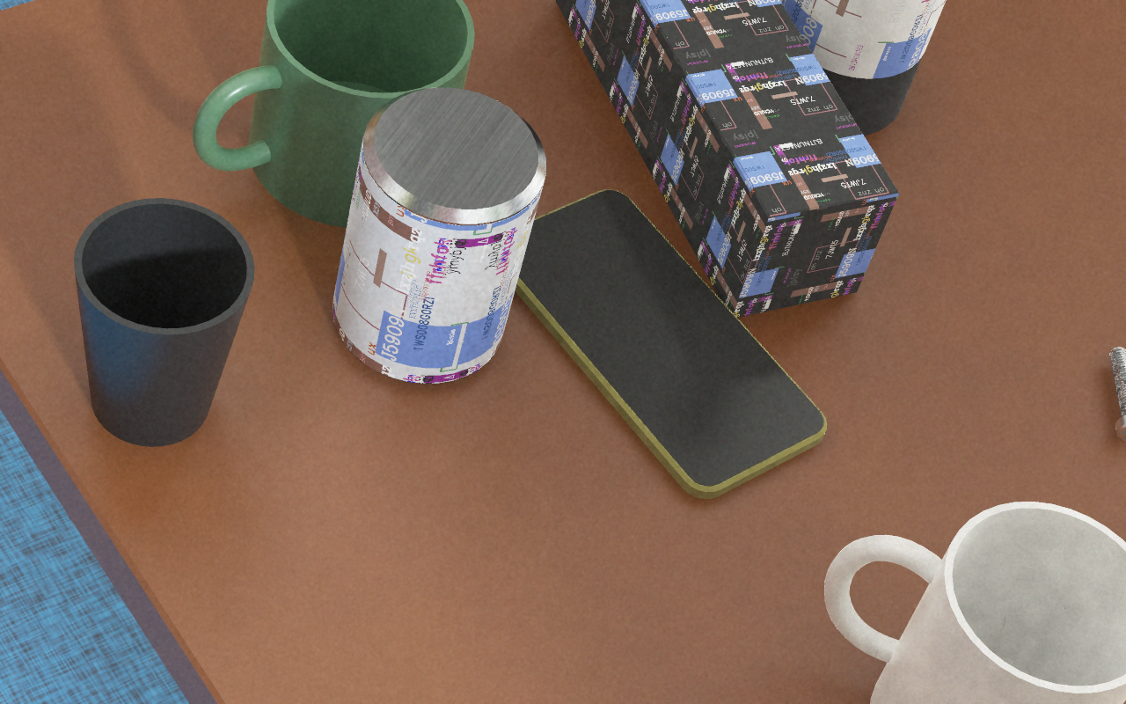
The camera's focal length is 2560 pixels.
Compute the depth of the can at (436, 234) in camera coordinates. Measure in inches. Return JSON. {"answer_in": 39.4}
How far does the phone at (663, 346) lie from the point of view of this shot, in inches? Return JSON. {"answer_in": 43.5}
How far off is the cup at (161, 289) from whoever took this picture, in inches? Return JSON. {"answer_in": 40.6}
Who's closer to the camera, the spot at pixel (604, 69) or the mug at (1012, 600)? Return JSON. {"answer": "mug at (1012, 600)"}
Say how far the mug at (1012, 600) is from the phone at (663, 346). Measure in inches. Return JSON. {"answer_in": 7.5}
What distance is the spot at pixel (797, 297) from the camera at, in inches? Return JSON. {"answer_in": 44.9}
